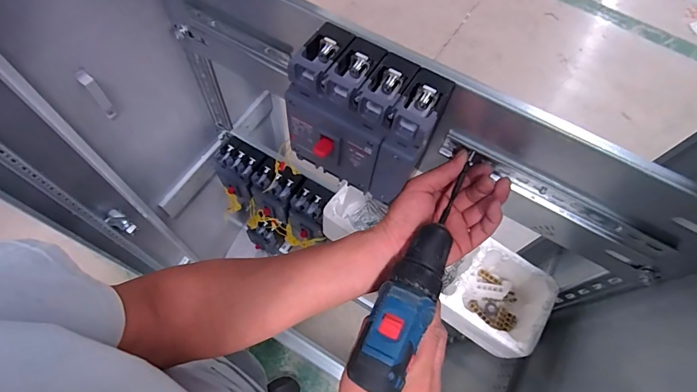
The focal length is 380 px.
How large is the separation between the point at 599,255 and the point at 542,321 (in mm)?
126

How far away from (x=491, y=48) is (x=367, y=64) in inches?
80.29

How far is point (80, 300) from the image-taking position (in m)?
0.269

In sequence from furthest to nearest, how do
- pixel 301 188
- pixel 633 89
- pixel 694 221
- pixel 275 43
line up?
pixel 633 89 > pixel 301 188 > pixel 275 43 > pixel 694 221

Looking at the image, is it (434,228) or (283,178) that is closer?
(434,228)

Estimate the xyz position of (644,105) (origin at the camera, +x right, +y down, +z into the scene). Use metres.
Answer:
(1.561, -0.478, 1.997)

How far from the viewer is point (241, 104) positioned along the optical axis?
78.4 cm

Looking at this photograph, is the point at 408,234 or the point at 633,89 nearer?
the point at 408,234

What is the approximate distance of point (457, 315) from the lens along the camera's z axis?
1.688 feet

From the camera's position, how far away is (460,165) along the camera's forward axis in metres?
0.394

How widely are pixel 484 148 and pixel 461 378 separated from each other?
2.503 ft

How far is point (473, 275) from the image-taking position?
0.599 meters

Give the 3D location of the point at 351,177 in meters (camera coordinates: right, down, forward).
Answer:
(0.003, -0.021, 0.430)

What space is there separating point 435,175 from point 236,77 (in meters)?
0.522

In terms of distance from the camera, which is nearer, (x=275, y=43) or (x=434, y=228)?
(x=434, y=228)

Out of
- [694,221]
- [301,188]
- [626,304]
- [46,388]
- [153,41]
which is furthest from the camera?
[301,188]

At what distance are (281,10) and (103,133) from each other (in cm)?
31.5

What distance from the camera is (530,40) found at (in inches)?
85.01

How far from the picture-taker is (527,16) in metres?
2.227

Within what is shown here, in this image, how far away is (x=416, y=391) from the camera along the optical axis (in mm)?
323

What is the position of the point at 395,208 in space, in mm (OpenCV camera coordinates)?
(48, 13, 386)

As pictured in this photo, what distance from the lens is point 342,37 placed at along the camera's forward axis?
14.20 inches

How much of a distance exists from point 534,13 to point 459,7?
0.459 meters
